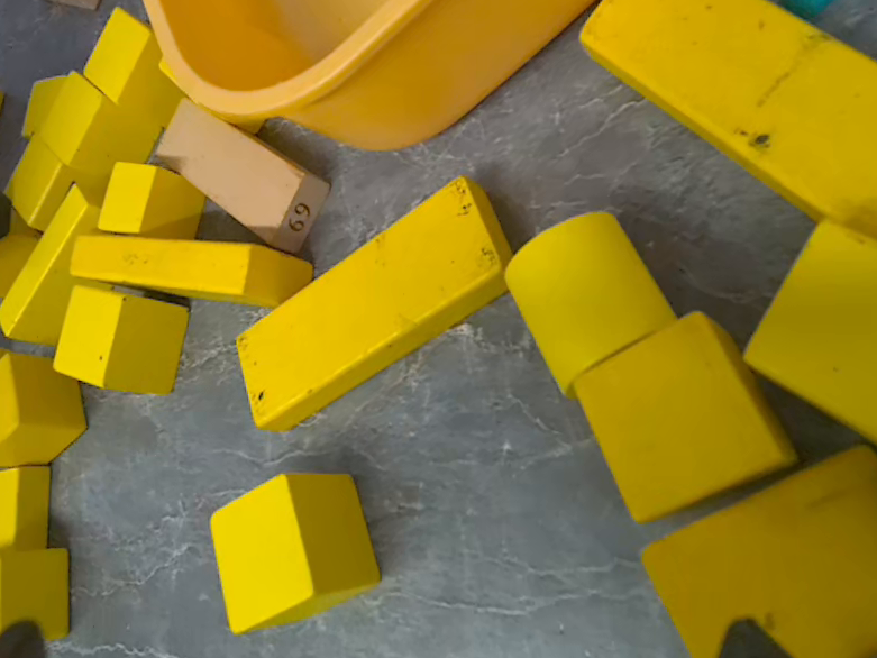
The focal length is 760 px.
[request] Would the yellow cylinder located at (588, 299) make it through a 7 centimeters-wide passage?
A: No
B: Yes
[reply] B: Yes
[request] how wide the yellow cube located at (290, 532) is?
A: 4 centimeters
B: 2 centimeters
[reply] A: 4 centimeters
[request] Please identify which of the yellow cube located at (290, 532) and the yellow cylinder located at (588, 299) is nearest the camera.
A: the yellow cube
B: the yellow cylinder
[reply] B: the yellow cylinder
